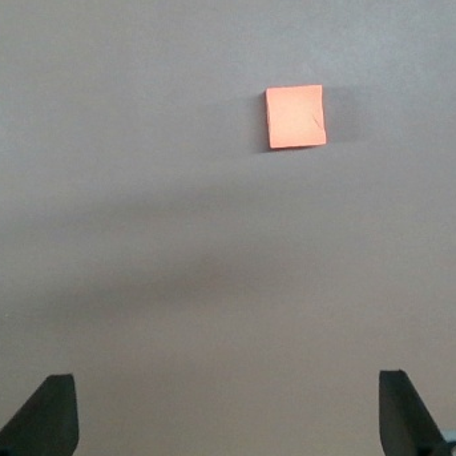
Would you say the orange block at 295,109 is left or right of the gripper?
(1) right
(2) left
(1)
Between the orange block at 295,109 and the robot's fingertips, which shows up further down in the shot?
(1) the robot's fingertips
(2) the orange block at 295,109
(1)
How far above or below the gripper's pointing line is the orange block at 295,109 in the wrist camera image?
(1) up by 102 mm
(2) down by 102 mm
(1)
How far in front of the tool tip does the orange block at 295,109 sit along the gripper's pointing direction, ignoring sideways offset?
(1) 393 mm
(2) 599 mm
(1)
